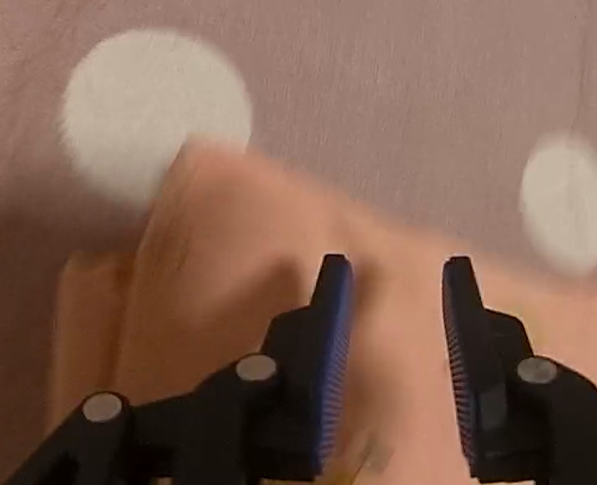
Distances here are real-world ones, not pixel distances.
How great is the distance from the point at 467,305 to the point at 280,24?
0.498 feet

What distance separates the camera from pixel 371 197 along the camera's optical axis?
20.8 centimetres

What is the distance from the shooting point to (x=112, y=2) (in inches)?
7.00

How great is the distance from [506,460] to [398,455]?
0.342 ft

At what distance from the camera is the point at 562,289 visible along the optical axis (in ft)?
0.759

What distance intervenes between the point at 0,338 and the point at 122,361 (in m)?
0.043

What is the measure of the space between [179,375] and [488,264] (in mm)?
143

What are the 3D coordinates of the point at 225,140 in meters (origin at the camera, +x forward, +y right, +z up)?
(0.188, -0.028, 0.037)

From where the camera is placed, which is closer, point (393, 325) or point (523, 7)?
point (393, 325)

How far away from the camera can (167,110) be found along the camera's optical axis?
0.183 meters

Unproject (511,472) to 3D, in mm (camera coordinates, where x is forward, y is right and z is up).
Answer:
(74, 33, -40)

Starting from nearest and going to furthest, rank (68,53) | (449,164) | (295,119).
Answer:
(68,53)
(295,119)
(449,164)

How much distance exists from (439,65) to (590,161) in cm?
11.1

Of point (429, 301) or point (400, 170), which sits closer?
point (429, 301)

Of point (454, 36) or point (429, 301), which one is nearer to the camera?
point (429, 301)

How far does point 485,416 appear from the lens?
7.7 centimetres

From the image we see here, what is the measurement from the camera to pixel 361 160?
0.687 feet

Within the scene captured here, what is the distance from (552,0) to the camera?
23.6cm

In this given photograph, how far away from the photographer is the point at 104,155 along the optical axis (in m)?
0.169

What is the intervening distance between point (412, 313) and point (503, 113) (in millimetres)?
121

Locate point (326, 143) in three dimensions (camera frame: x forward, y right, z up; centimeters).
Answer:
(20.5, 1.1, 4.0)

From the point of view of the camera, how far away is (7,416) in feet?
0.432

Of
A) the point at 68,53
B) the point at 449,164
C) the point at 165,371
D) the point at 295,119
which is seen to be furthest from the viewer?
the point at 449,164
